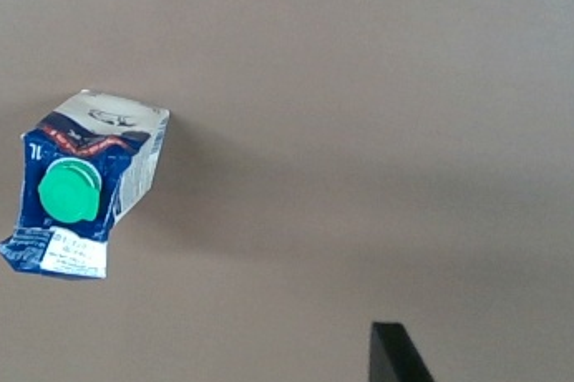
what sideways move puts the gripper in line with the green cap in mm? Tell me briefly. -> Probably 73 mm to the left.
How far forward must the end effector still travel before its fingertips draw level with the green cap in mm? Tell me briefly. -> 181 mm more.
